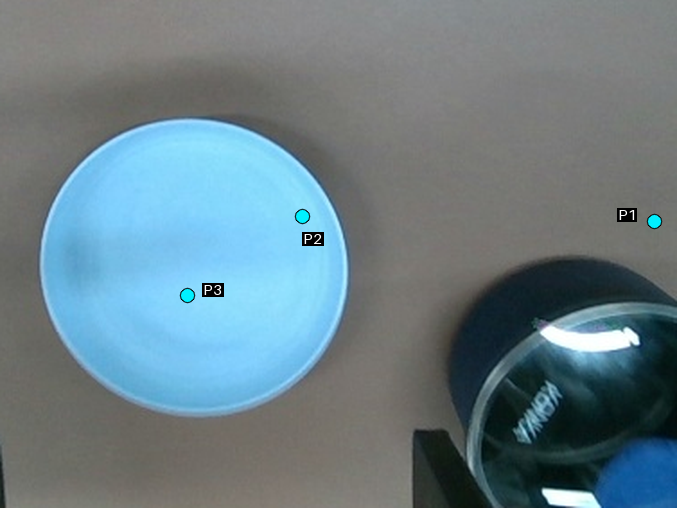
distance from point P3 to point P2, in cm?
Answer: about 9.8 cm
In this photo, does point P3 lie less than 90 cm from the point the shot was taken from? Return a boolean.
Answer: true
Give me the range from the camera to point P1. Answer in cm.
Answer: about 47.9 cm
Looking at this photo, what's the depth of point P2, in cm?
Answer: about 46.0 cm
